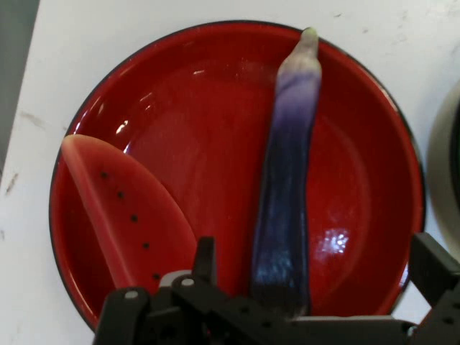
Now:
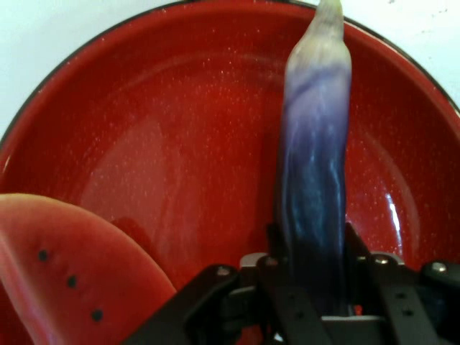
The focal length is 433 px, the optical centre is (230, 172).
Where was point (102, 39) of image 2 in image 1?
[155, 45]
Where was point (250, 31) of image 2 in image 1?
[257, 46]
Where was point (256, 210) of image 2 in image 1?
[252, 175]
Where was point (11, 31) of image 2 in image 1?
[91, 38]
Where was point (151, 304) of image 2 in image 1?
[169, 224]
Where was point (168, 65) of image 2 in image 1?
[198, 67]
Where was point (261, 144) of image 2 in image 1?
[260, 128]
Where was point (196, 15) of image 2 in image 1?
[220, 32]
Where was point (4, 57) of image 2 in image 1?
[84, 56]
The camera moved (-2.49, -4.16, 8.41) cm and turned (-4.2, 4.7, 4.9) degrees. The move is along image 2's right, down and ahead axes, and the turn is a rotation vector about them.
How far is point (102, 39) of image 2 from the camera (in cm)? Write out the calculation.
Same point in image 1: (155, 45)
Lens distortion: small
Corrected for the turn = (155, 45) rotated by (4.2, -4.7, -4.9) degrees = (103, 16)
Disparity in y = 16 - 39 = -23 px
Pixels from centre = 16 - 172 = -156 px
Depth = (focal length * move down - pixels from centre * move ahead) / disparity = (433 * (-4.16) - (-156) * 8.41) / (-23) = (-1801.28 - (-1311.96)) / (-23) = -489.32 / (-23) = 21.3 cm
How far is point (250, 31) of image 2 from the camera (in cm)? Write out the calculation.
Same point in image 1: (257, 46)
Lens distortion: small
Corrected for the turn = (257, 46) rotated by (4.2, -4.7, -4.9) degrees = (209, 11)
Disparity in x = 209 - 250 = -41 px
Pixels from centre = 209 - 230 = -21 px
Depth = (focal length * move right - pixels from centre * move ahead) / disparity = (433 * (-2.49) - (-21) * 8.41) / (-41) = (-1078.17 - (-176.61)) / (-41) = -901.56 / (-41) = 22.0 cm
